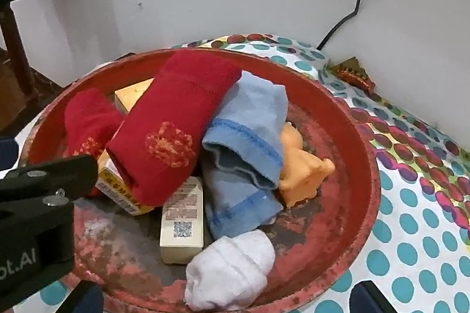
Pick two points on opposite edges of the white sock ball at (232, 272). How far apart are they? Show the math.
Actual span ~ 5.9 cm
Opposite edges: (186, 281), (274, 264)
Span in pixels = sqrt((274 - 186)**2 + (281 - 264)**2) = 90 px
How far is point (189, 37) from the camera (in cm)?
57.3
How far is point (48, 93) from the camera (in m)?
1.196
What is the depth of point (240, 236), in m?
0.203
